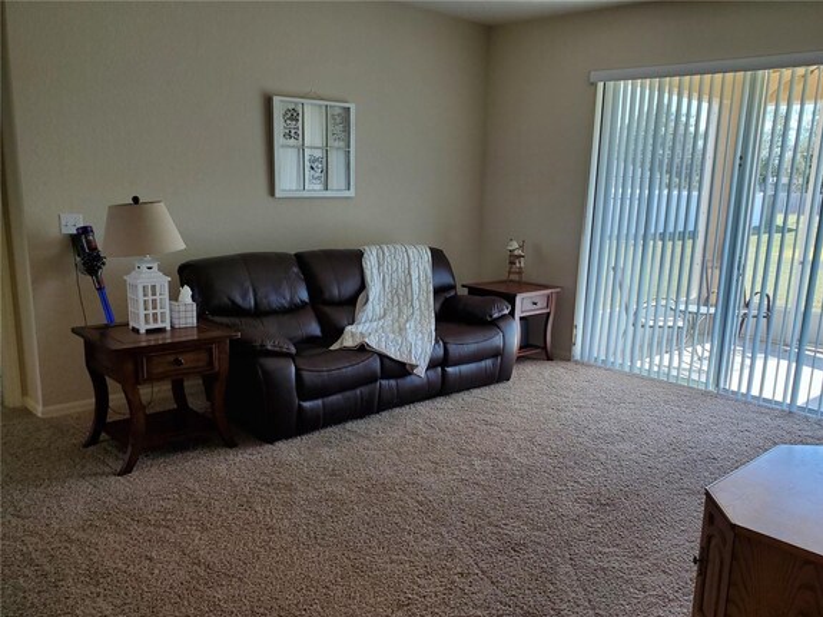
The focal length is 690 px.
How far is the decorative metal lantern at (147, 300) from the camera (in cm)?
341.4
